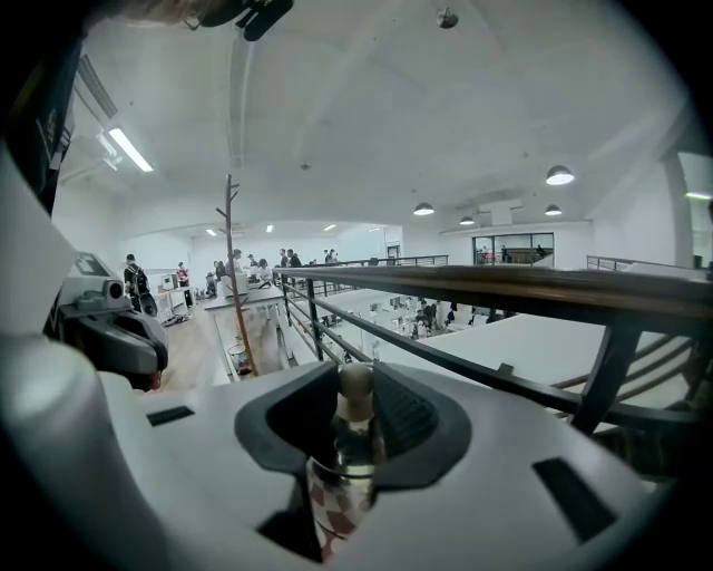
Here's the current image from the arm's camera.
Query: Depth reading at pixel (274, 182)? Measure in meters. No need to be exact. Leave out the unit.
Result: 3.5
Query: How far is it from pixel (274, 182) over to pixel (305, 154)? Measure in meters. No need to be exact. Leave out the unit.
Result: 1.1
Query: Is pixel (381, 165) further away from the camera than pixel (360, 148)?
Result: yes
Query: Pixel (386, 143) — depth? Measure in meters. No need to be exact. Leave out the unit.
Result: 2.9
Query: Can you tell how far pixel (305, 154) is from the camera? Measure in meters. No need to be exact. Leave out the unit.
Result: 3.0
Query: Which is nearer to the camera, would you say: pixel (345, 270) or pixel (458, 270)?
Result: pixel (458, 270)
